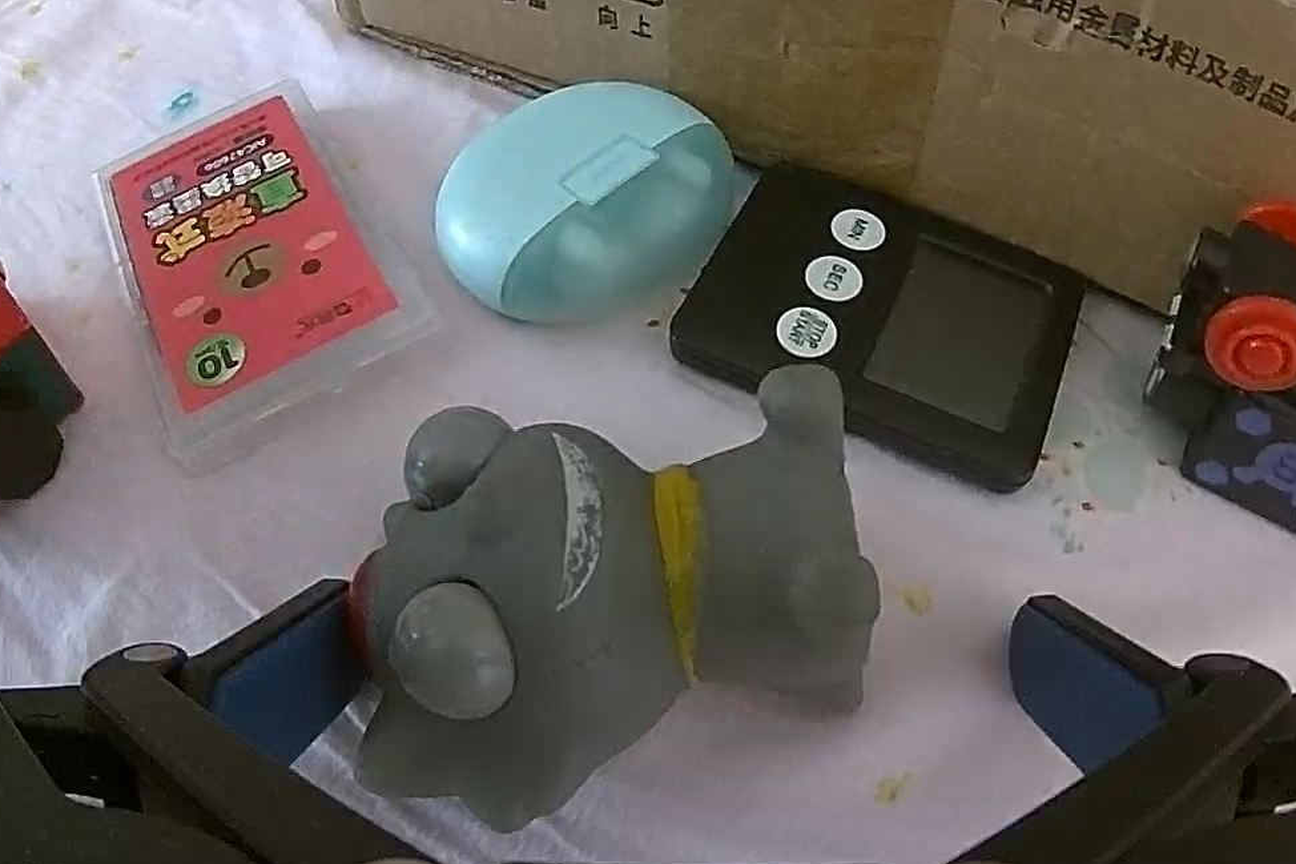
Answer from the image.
the light blue oval case at (x=595, y=197) width across (meters): 0.057
Euclidean the black timer at (x=942, y=329)–the grey toy dog at (x=543, y=599) (meters): 0.098
far object the grey toy dog at (x=543, y=599) vs the black timer at (x=942, y=329): black timer
